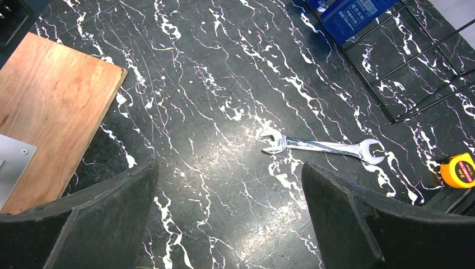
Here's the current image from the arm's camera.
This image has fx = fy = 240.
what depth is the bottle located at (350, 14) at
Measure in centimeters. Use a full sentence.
The z-distance from the camera to the bottle located at (350, 14) is 42cm.
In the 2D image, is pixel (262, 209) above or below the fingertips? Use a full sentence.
Pixel (262, 209) appears below the fingertips in the 2D image.
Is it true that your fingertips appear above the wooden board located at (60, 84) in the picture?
No.
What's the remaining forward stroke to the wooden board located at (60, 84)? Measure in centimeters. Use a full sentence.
The approach-axis offset between the TCP and the wooden board is 23cm.
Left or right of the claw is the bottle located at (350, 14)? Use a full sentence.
To reach the bottle located at (350, 14), the hand has to go right.
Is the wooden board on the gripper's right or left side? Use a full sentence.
To reach the wooden board, the hand has to go left.
